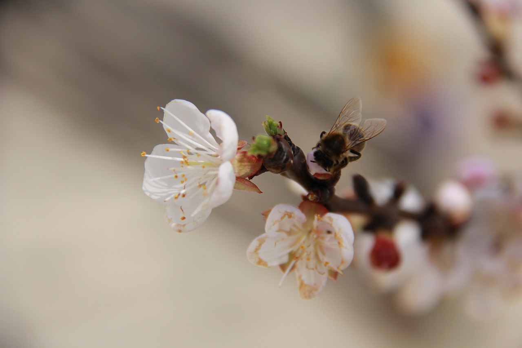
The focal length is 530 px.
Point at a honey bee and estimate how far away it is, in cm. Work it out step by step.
Pixel: (346, 137)
Edge pixels: (321, 166), (361, 104)
Apparent size = √((361 - 321)² + (166 - 104)²) = 74 px
Actual size ≈ 1.2 cm
Distance from the camera = focal length × actual size / apparent size = 530 × 1.2 / 74 = 8.6 cm
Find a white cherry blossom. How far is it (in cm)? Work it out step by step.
Pixel: (191, 164)
Edge pixels: (180, 231), (200, 111)
Apparent size = √((200 - 180)² + (231 - 111)²) = 122 px
Actual size ≈ 2.1 cm
Distance from the camera = focal length × actual size / apparent size = 530 × 2.1 / 122 = 9.1 cm
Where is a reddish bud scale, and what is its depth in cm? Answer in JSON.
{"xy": [385, 253], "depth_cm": 11.1}
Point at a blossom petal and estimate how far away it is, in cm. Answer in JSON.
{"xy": [336, 241], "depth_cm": 9.2}
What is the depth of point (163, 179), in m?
0.097
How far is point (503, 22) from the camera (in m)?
0.143
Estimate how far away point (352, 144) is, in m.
0.088
